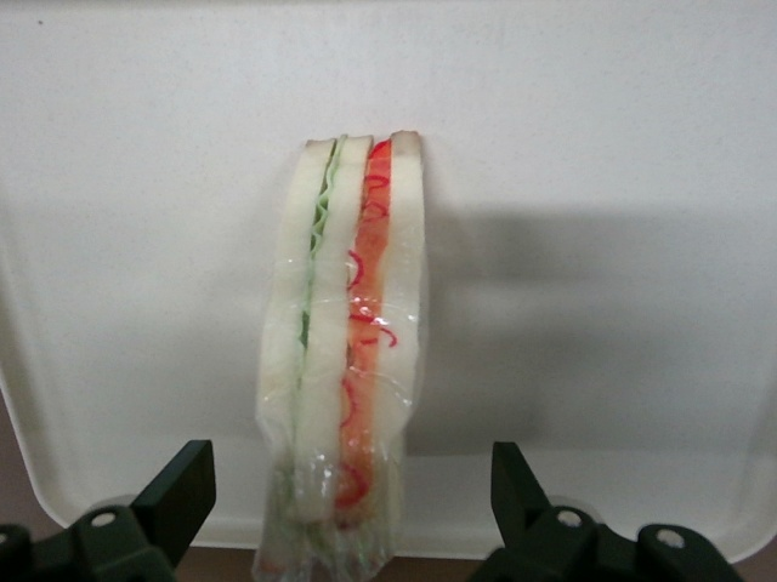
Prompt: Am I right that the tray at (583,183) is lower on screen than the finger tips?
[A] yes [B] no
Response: B

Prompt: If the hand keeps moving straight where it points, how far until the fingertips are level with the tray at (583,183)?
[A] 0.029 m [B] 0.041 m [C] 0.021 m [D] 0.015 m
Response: B

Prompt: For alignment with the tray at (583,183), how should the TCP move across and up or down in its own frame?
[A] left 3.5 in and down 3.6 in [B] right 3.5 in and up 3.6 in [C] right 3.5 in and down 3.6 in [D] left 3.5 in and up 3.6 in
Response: B

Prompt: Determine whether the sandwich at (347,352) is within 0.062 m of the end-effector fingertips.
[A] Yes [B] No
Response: A

